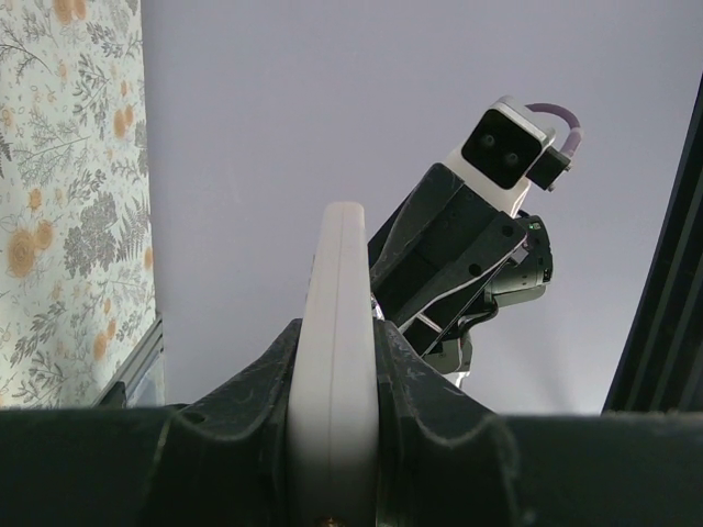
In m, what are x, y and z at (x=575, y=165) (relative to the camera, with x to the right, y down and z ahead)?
(0.403, -0.177, 0.849)

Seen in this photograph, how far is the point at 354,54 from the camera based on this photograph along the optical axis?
0.774 m

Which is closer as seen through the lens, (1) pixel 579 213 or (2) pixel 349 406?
(2) pixel 349 406

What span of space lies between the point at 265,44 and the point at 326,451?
0.796 metres

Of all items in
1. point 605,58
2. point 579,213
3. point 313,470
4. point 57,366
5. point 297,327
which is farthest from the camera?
point 579,213

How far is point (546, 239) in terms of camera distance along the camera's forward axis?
0.352m

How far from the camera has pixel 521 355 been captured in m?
0.970

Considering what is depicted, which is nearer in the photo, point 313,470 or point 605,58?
point 313,470

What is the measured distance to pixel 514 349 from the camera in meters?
0.965

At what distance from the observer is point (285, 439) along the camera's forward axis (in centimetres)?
8.1

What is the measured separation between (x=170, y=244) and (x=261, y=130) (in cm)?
26.3

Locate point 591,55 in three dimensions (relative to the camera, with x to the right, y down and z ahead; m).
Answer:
(0.403, -0.349, 0.790)

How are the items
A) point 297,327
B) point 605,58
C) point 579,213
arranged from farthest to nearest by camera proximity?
point 579,213, point 605,58, point 297,327

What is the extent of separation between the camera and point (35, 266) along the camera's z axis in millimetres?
465

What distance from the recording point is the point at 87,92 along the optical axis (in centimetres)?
55.2

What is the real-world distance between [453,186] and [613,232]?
0.754 metres

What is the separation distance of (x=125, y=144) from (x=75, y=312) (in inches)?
10.34

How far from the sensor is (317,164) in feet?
2.710

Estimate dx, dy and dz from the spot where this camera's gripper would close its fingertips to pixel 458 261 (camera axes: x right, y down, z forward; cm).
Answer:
(6.2, -2.1, 11.3)

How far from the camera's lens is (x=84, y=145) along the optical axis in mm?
554

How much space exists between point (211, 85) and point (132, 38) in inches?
5.20

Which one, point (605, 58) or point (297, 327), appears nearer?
point (297, 327)

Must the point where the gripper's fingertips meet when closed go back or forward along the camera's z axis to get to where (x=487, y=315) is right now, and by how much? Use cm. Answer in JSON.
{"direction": "forward", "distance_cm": 24.6}

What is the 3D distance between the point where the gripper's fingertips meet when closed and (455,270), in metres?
0.126

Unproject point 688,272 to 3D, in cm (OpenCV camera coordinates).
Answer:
(159.5, 4.5, 221.3)

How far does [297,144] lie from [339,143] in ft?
0.241

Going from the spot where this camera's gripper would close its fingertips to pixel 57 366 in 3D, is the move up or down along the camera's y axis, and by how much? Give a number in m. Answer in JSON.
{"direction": "down", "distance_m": 0.093}
